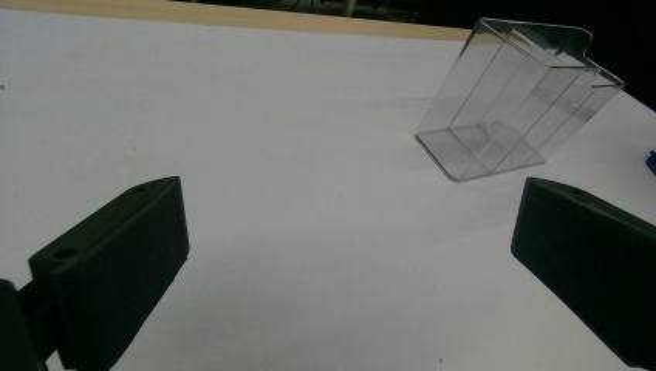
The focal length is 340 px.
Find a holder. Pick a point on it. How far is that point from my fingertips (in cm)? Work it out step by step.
Where the fingertips would meet: pixel (358, 191), depth ≈ 11.2 cm
Holder: pixel (515, 99), depth ≈ 20.9 cm
Forward = object depth - fingertip depth = 20.9 - 11.2 = 9.7 cm
Right of the fingertips ≈ 10.8 cm
Down from the fingertips ≈ -5.6 cm
Straight-line distance = √(forward² + right² + down²) = √(9.7² + 10.8² + (-5.6)²) = 15.6 cm
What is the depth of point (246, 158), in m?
0.228
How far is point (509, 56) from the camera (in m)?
0.205
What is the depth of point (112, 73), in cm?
25.0
